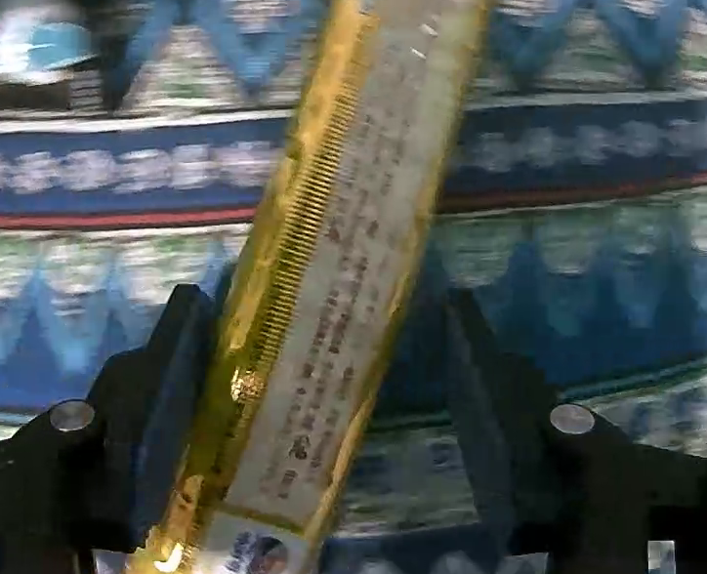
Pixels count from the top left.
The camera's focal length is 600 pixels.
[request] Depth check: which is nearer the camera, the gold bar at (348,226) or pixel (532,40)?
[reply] The gold bar at (348,226).
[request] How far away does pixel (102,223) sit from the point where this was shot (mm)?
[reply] 145 mm.
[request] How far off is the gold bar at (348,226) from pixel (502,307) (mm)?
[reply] 56 mm.
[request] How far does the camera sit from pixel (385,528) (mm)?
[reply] 147 mm.
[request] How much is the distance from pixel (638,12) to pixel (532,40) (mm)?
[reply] 38 mm.
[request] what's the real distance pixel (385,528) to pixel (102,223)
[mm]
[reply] 107 mm.
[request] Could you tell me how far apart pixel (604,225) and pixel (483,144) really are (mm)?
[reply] 41 mm.
